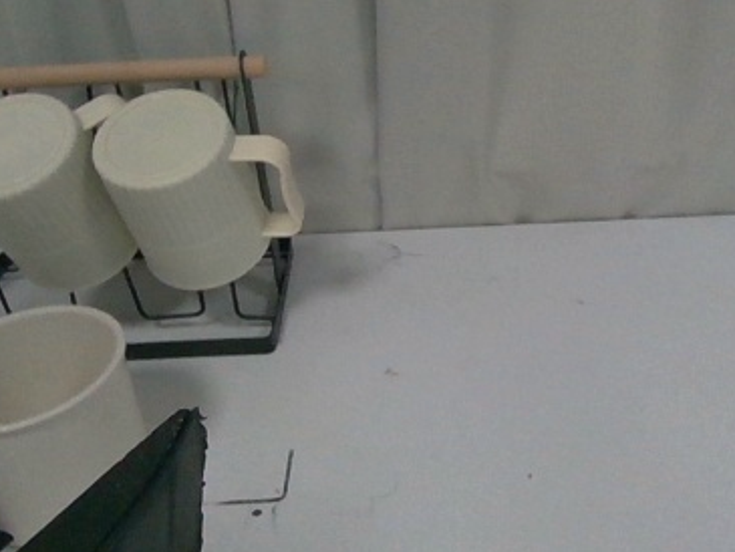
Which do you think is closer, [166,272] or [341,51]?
[166,272]

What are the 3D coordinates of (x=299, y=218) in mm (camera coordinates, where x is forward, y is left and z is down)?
(493, 41, -35)

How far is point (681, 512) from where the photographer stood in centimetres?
40.2

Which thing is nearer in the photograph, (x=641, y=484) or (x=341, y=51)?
(x=641, y=484)

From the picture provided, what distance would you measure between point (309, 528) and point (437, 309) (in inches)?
7.70

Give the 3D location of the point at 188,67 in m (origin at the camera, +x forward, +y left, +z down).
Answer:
(0.491, 0.109, -0.127)

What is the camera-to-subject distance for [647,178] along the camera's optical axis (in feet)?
2.005

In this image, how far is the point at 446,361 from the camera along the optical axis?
1.681 ft

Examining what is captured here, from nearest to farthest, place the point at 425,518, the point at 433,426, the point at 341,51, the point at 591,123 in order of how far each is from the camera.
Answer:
the point at 425,518 → the point at 433,426 → the point at 341,51 → the point at 591,123

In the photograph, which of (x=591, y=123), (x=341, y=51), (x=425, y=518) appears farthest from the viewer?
(x=591, y=123)

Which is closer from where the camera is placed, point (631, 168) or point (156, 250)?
point (156, 250)

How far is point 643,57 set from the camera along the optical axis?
53.9 centimetres

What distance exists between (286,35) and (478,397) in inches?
10.54

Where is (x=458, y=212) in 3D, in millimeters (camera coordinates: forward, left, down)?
(640, -73, -51)

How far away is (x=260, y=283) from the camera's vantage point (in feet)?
1.933

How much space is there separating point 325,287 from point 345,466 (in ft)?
0.574

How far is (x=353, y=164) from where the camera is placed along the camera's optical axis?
60.5 centimetres

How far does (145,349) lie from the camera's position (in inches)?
21.22

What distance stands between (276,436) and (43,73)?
0.259 m

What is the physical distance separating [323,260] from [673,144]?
282 millimetres

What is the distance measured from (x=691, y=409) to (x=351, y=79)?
310 mm

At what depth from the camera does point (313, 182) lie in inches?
24.38

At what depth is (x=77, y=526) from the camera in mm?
81
